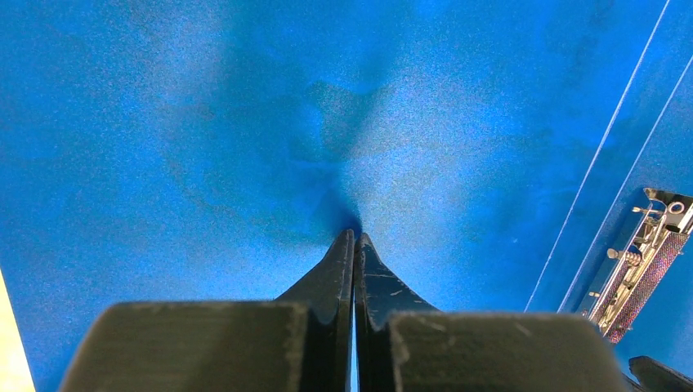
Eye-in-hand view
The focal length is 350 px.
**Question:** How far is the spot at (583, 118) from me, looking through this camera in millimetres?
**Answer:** 147

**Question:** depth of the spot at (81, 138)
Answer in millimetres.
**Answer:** 119

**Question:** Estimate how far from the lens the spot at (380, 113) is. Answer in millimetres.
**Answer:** 132

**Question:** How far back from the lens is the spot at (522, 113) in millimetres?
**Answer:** 141

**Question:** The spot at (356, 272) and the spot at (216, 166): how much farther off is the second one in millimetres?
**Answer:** 23

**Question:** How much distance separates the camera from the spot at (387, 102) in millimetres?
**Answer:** 131

